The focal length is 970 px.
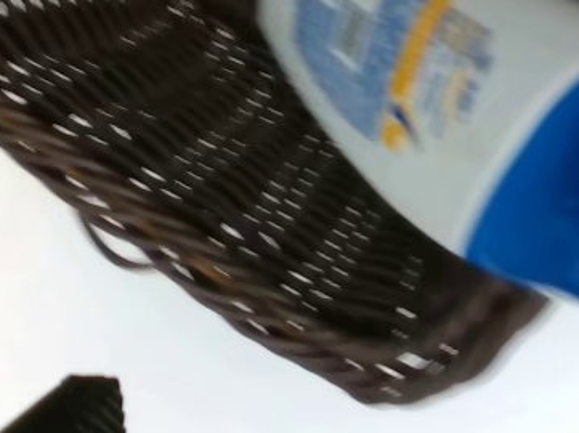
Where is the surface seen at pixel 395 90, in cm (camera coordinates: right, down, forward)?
(2.3, -2.8, 21.2)

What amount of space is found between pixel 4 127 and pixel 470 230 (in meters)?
0.127

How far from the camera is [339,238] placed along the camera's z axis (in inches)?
10.48

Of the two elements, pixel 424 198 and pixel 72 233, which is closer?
pixel 424 198

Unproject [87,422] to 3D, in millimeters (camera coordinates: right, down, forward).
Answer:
(-22, 22, 111)

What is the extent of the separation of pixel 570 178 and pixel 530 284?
0.024 metres

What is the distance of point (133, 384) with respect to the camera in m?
0.390

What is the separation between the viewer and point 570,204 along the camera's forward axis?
17.3cm

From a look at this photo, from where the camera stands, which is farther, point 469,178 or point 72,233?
point 72,233

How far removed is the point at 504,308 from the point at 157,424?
8.36 inches

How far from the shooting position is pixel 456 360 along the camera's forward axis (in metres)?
0.220

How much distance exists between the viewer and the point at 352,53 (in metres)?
0.234

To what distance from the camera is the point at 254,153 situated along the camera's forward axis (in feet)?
0.920

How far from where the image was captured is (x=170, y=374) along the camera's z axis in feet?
1.254

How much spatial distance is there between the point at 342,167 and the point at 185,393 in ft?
0.444

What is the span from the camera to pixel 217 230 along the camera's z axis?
0.252 meters

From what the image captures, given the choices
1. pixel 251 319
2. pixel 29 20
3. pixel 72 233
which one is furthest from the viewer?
pixel 72 233

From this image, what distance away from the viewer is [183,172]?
0.263 m

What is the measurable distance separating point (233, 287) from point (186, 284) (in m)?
0.012

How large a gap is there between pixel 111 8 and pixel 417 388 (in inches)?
5.64

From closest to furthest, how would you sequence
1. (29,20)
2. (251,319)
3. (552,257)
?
(552,257), (251,319), (29,20)

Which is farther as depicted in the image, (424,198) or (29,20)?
(29,20)

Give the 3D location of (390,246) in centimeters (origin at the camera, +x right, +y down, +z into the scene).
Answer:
(2.8, 0.8, 26.7)
